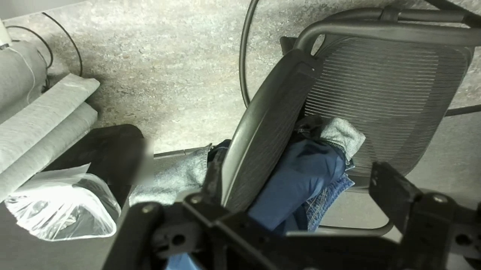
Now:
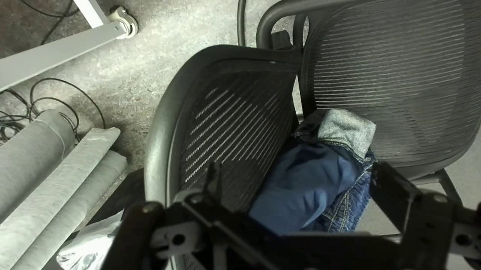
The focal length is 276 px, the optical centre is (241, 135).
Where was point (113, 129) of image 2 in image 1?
[93, 80]
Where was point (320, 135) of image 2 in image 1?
[322, 135]
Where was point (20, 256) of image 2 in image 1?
out of view
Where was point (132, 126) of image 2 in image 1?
[111, 82]
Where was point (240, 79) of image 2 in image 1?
[299, 78]
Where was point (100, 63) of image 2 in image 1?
[95, 10]
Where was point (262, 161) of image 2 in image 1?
[282, 146]
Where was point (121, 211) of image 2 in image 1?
[87, 165]
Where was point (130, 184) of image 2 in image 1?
[96, 140]
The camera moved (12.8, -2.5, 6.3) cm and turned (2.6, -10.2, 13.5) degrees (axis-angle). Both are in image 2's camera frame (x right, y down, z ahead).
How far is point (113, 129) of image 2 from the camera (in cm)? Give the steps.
Match in image 1: (93, 80)
Lens distortion: small
With the camera's turn undone = (93, 80) rotated by (-2.6, 10.2, -13.5) degrees = (145, 124)
Shift in x = 145 - 113 = 32 px
Pixels from centre = 145 - 241 = -96 px
Depth = (focal length * move right - pixels from centre * move ahead) / shift = (276 * 12.8 - (-96) * 6.3) / 32 = (3532.8 - (-604.8)) / 32 = 4137.6 / 32 = 129.3 cm
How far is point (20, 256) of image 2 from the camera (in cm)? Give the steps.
Match in image 1: out of view, so can't triangulate
Depth by eye ~ 80.1 cm
